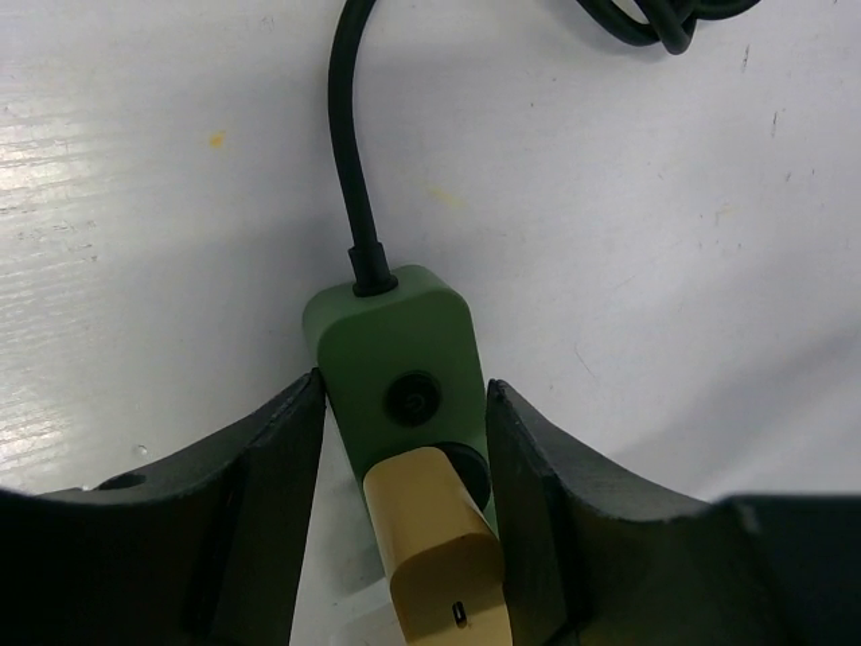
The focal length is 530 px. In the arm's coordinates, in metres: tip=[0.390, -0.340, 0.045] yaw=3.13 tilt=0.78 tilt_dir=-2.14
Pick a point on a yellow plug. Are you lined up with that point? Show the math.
Yellow plug: at (440, 552)
Where the gripper would land if lowered straight down: (407, 389)
Error right in the picture ≈ -0.012 m (measured in the arm's xy plane; from this camera angle, the point appears right of the landing spot)
Error up in the picture ≈ -0.022 m
Picture right, in the arm's axes = (cos(yaw), sin(yaw)) = (cos(3.13), sin(3.13)) = (-1.000, 0.012)
Picture up, in the arm's axes = (-sin(yaw), cos(yaw)) = (-0.012, -1.000)
Move = error right × picture right + error up × picture up = -0.012 × (-1.000, 0.012) + (-0.022) × (-0.012, -1.000) = (0.012, 0.022) m
Goal = tip + move = (0.390, -0.340) + (0.012, 0.022) = (0.402, -0.318) m
Length of the move = √(0.012² + 0.022²) = 0.025 m
Lined up (within 0.02 m)? 0.025 ≥ 0.02, so no
